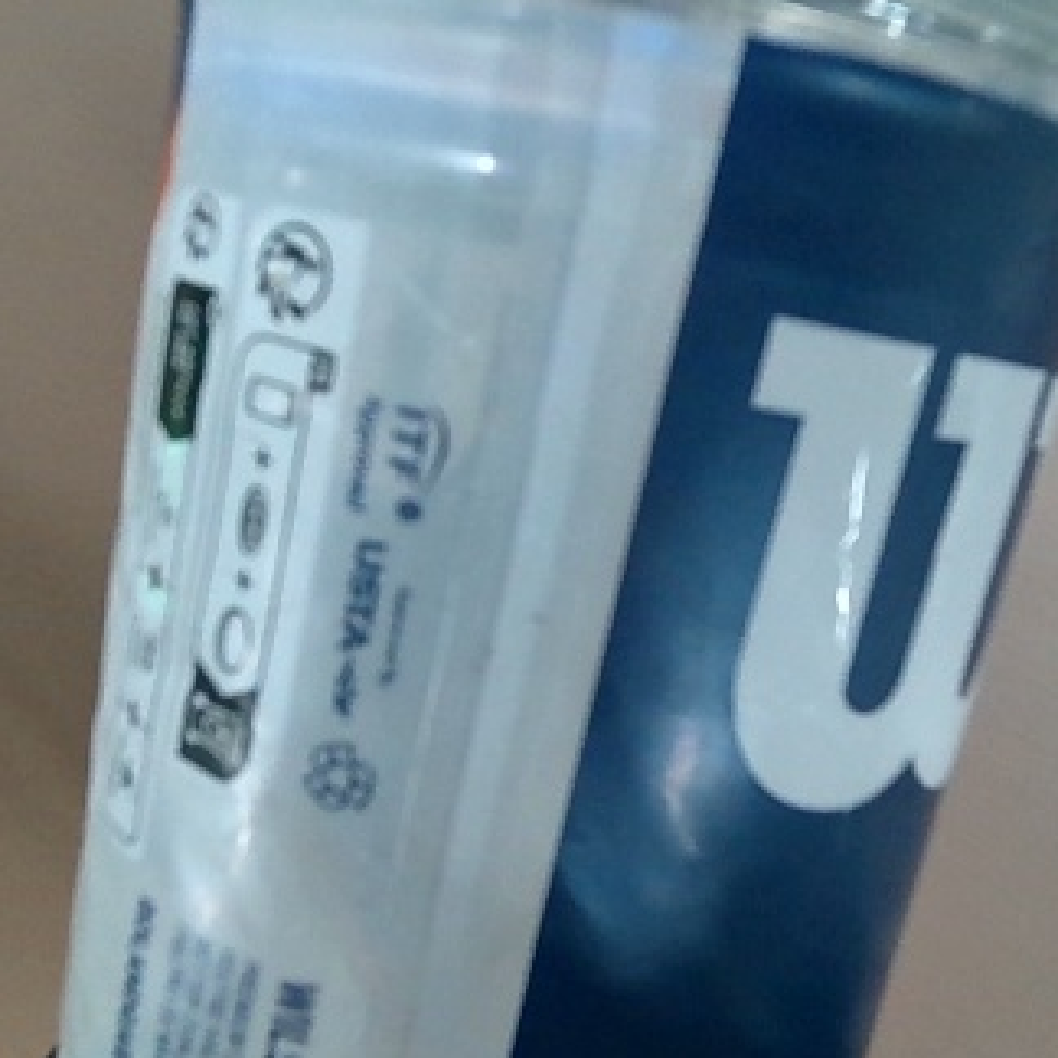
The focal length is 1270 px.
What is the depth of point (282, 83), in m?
0.082
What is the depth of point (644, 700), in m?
0.087
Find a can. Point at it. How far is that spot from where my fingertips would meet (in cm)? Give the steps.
Where the fingertips would meet: pixel (447, 1013), depth ≈ 16.4 cm
Can: pixel (628, 236), depth ≈ 8.1 cm
Ahead = object depth - fingertip depth = 8.1 - 16.4 = -8.3 cm
Right of the fingertips ≈ 1.7 cm
Down from the fingertips ≈ -8.0 cm
Total distance = √(ahead² + right² + down²) = √((-8.3)² + 1.7² + (-8.0)²) = 11.7 cm
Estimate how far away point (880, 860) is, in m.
0.097
